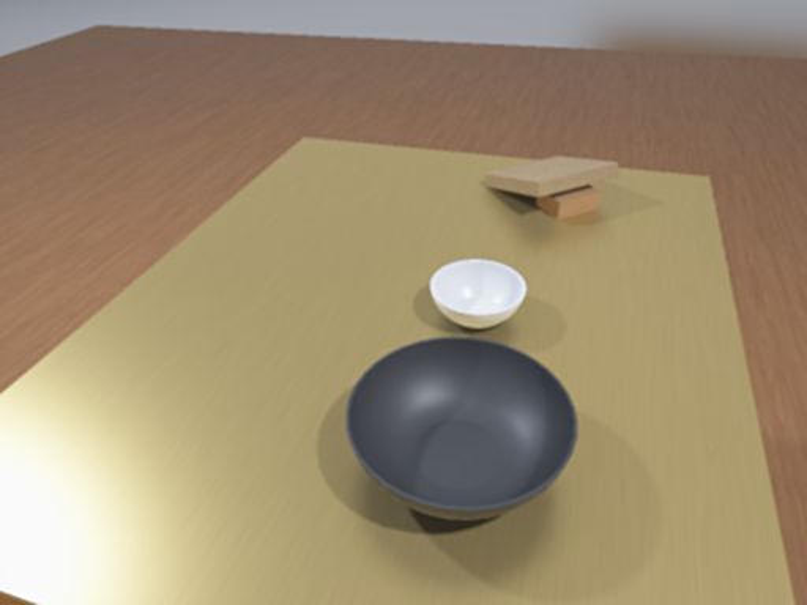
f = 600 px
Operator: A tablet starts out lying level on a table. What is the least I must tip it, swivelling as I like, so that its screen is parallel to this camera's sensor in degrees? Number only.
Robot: 53
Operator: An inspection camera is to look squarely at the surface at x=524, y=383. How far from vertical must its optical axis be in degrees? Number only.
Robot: 59
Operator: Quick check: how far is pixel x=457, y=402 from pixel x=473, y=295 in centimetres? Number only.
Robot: 18.4
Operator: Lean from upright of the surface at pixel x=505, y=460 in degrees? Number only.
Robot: 83
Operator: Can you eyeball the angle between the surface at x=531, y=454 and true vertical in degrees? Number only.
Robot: 54
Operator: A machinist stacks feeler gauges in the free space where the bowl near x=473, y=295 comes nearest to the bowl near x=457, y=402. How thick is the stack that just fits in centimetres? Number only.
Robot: 6.3
